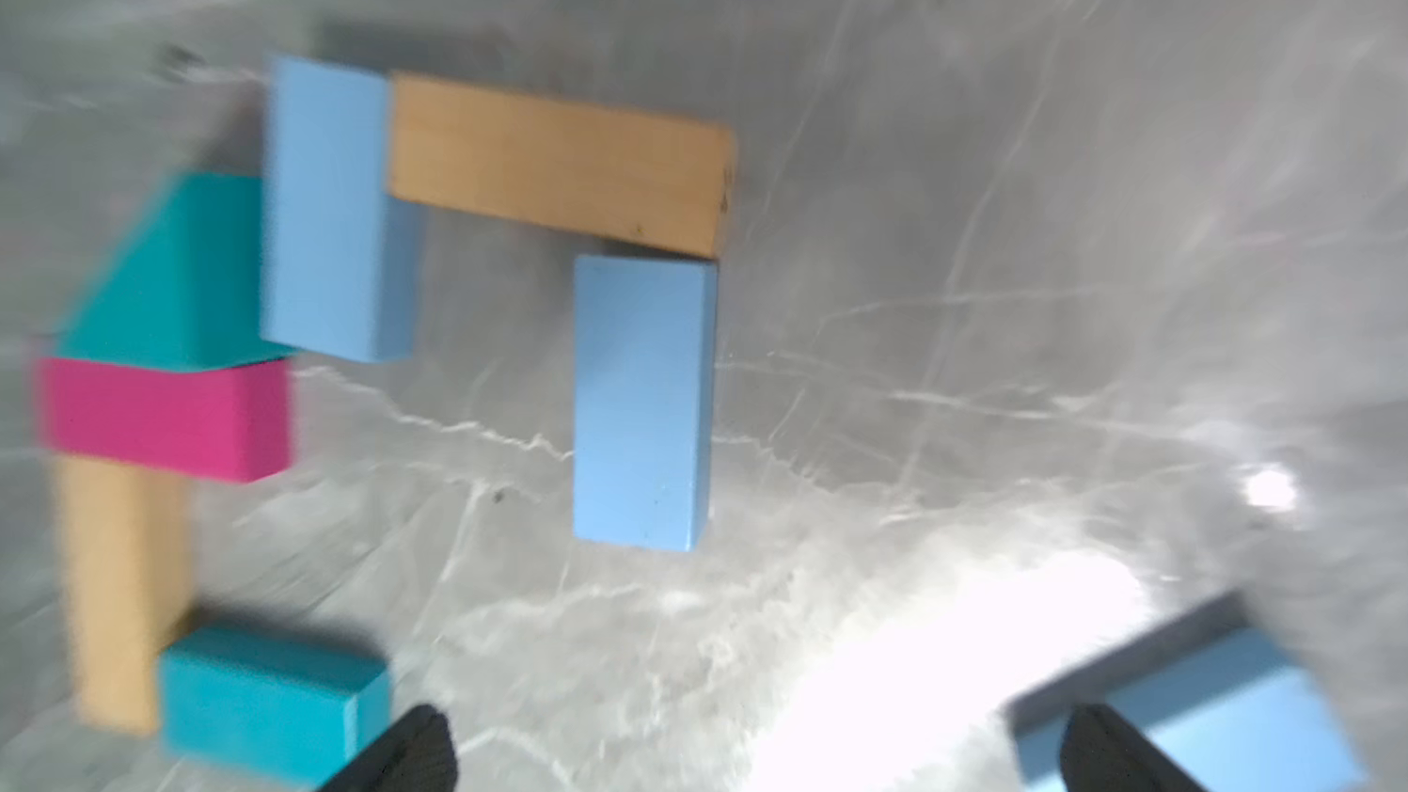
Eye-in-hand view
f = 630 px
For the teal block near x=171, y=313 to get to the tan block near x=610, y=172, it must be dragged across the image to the right.
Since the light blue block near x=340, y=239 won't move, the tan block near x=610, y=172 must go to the left in the image to meet it.
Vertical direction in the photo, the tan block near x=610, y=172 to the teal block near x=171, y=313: down.
